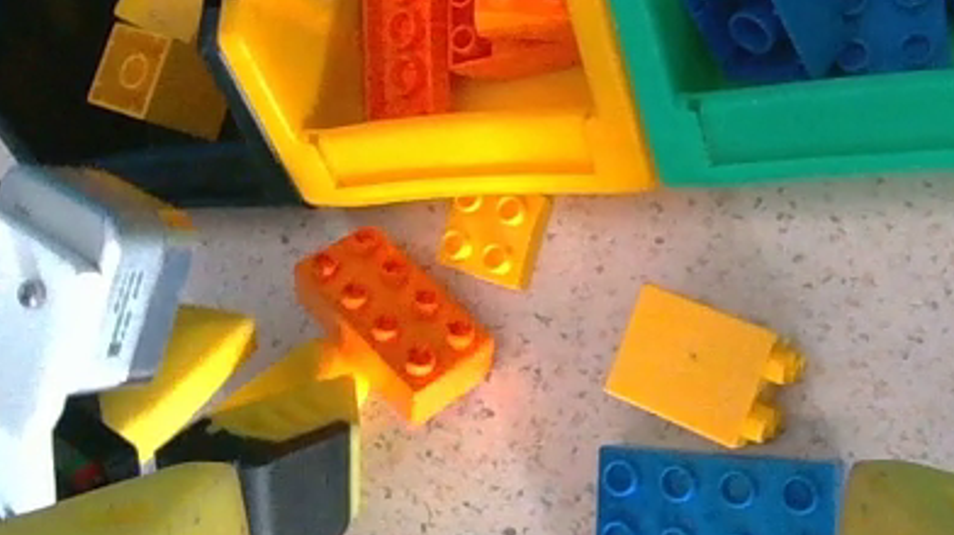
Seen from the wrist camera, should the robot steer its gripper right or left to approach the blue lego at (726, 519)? right
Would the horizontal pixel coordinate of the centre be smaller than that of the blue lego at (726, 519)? yes
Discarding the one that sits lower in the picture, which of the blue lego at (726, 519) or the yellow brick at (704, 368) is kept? the yellow brick
